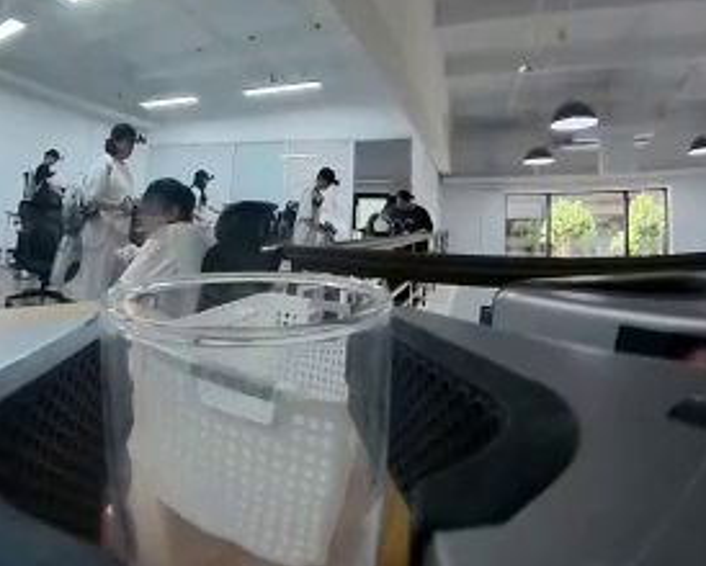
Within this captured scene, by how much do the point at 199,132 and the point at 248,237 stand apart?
5.299 m

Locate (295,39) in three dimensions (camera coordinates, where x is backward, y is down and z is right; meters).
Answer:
(-4.669, -3.320, -0.673)

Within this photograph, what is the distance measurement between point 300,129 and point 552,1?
389.9 centimetres

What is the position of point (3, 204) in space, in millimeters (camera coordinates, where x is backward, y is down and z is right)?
(-4214, -727, -4966)

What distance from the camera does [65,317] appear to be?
3.120 feet

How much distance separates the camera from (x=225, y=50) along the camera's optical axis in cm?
490.3

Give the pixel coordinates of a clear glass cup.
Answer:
(251,505)

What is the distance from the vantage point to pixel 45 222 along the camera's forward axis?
2.993 m

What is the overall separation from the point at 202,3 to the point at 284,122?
2382 millimetres

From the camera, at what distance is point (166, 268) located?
4.130 feet

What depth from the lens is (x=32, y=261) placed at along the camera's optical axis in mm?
2949

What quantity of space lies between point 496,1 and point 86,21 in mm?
5431

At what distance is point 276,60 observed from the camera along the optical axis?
532.4 cm

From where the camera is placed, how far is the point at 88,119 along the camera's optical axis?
5.055 m

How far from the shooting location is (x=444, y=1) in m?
3.924
